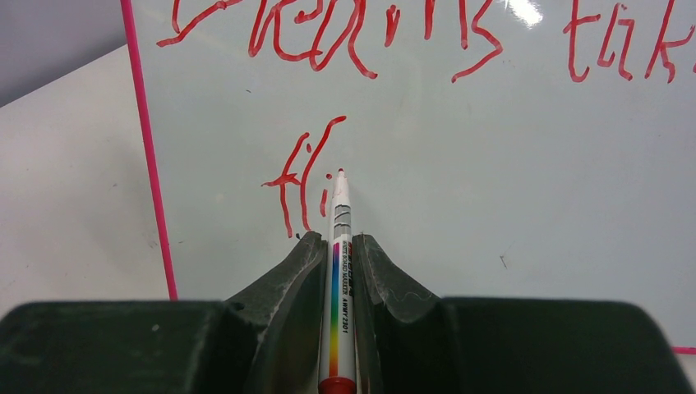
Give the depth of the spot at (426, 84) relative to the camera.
approximately 0.204m
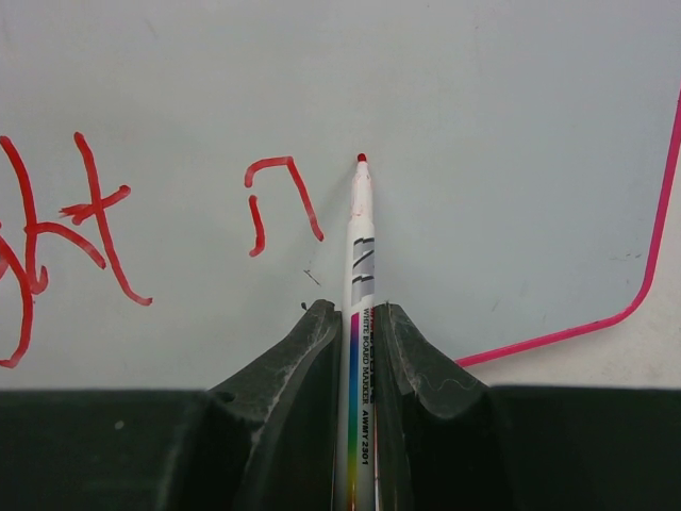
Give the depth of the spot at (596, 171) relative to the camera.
approximately 0.206m
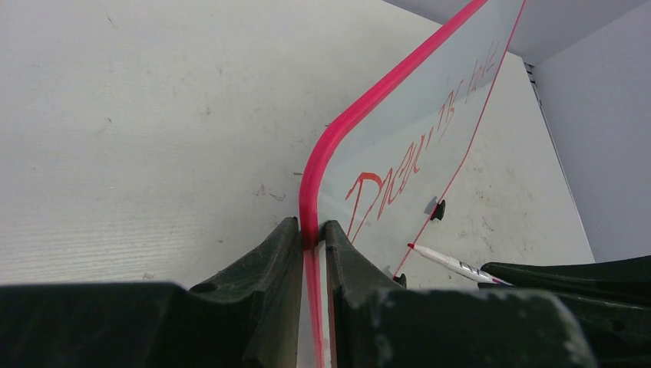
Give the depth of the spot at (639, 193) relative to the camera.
approximately 0.721m
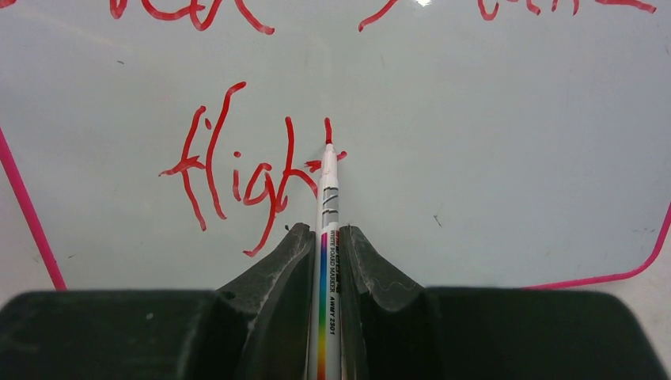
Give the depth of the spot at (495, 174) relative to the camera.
approximately 0.216m
